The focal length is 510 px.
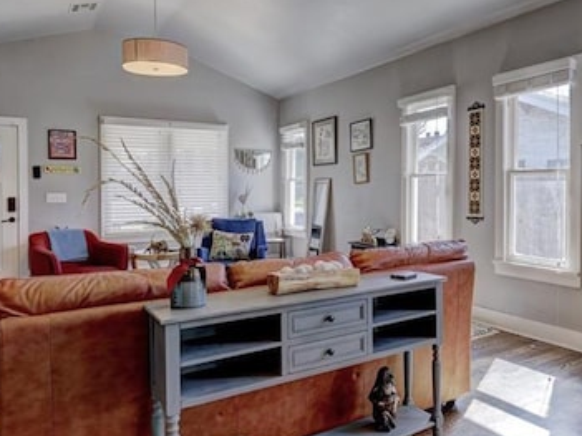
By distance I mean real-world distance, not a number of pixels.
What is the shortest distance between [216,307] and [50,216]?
5591 mm

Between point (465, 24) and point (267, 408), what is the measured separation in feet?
12.1

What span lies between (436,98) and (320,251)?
109 inches

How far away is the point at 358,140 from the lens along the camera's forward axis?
6.11m

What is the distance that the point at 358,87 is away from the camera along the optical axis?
6.08 metres

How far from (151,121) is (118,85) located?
61 cm

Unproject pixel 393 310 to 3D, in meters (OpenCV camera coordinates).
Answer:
(0.50, 0.44, 2.42)

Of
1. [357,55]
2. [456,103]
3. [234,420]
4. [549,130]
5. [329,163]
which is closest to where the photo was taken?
[234,420]

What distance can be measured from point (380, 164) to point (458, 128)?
1284 mm

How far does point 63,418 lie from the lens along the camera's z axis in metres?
1.96

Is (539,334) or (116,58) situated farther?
(116,58)

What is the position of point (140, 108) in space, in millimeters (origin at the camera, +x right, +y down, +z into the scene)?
(-1985, -1496, 7224)

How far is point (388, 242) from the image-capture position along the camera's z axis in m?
5.45

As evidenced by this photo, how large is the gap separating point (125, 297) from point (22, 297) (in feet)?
1.06

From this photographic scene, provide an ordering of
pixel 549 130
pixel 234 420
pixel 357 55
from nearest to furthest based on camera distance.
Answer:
pixel 234 420 < pixel 549 130 < pixel 357 55

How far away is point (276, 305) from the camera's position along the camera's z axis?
1.97 m

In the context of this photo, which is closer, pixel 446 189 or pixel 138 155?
pixel 446 189

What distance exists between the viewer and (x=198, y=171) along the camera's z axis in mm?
7596

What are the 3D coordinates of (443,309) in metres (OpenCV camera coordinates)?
(0.79, 0.47, 2.57)

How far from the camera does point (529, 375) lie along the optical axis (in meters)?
3.23

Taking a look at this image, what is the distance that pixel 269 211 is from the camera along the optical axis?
26.7 feet

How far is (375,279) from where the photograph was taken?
2.39 m

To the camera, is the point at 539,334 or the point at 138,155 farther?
the point at 138,155
